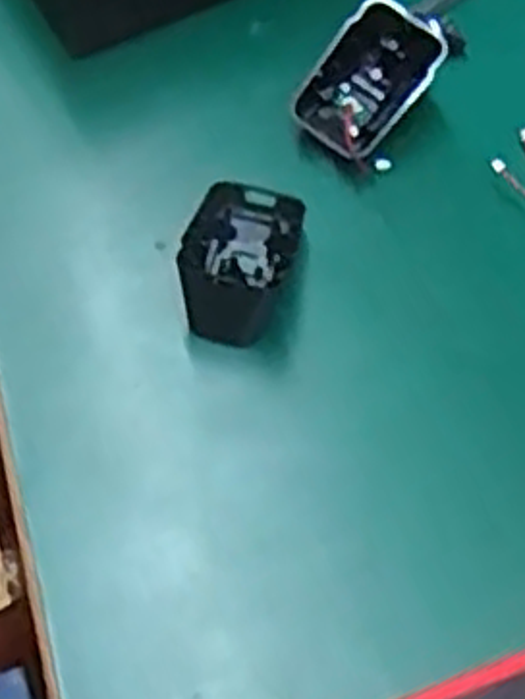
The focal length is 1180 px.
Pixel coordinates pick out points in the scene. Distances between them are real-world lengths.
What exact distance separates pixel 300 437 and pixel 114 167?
151mm

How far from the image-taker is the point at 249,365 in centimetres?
49.2

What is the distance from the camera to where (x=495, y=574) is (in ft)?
1.526

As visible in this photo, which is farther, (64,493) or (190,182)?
(190,182)

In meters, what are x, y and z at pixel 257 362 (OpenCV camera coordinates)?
(-0.002, 0.004, 0.493)

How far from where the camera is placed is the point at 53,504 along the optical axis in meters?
0.464

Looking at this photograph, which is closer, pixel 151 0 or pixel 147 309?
pixel 147 309

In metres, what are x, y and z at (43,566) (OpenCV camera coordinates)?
(-0.081, 0.079, 0.456)

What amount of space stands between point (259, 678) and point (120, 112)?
0.256 metres

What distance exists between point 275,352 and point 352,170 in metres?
0.097

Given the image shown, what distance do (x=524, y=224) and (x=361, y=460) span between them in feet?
0.422

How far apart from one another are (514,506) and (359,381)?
0.077 metres

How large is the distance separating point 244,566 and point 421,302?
0.439 ft

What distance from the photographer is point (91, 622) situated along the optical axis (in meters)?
0.449

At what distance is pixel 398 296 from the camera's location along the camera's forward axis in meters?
0.511

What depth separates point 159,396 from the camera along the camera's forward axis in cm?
48.2

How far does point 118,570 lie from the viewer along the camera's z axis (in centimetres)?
45.6

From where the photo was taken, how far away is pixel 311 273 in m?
0.511

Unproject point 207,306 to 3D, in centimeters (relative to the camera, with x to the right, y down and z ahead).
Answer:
(-2.2, -1.8, 48.2)

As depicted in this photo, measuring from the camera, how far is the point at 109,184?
1.730 feet
